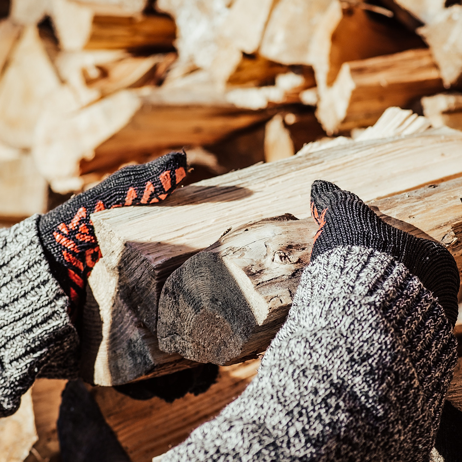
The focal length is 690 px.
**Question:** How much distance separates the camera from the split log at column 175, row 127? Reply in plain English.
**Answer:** Approximately 90.3 centimetres.

